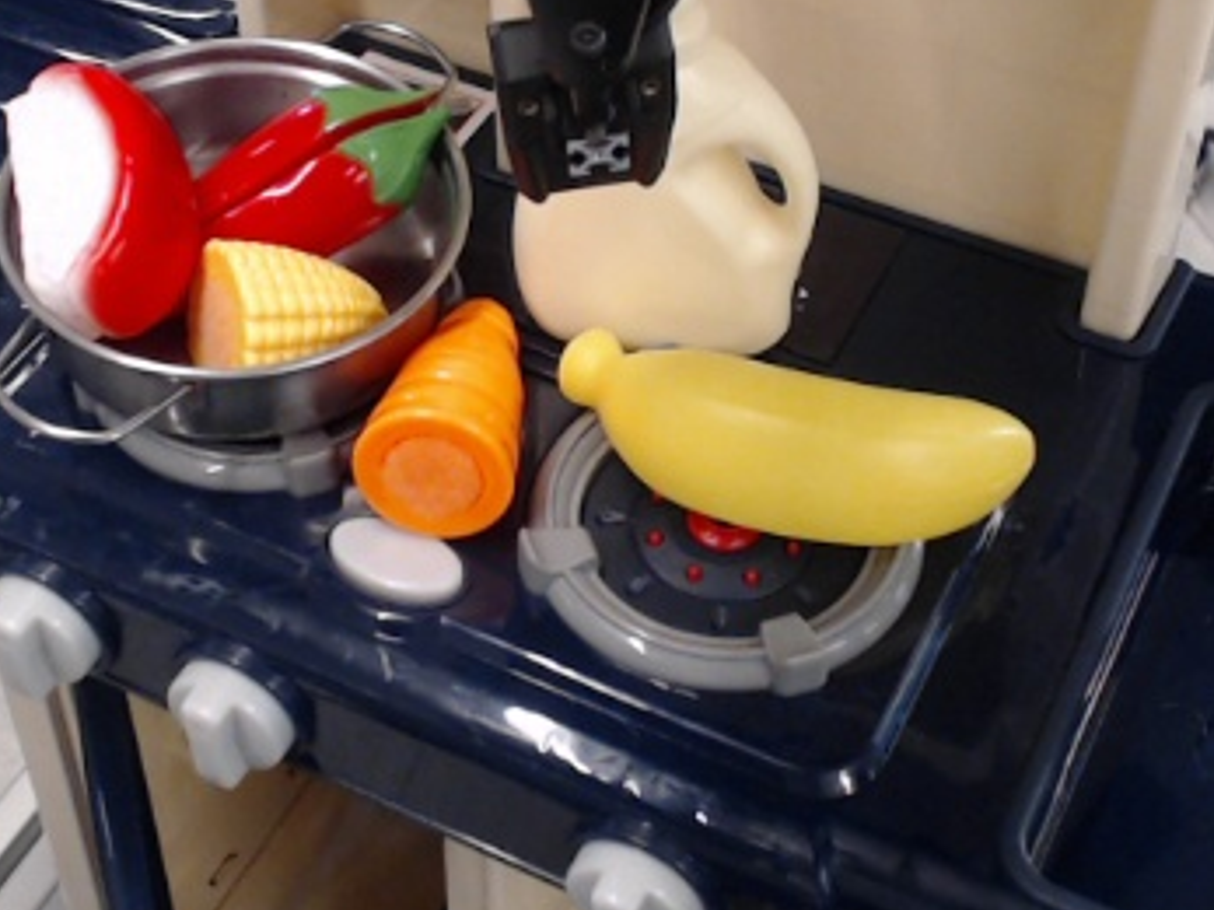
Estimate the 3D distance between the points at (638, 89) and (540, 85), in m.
0.01
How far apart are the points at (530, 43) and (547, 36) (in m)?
0.02
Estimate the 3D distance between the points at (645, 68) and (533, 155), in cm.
2.5
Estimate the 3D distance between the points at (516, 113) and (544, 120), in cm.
0.5
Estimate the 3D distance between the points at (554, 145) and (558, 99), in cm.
1.2
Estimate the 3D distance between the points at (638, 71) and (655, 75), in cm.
0.3
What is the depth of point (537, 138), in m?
0.34
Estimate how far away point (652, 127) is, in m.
0.34
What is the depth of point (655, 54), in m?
0.33
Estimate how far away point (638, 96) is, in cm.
33.3
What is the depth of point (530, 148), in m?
0.34
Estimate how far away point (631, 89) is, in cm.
33.2
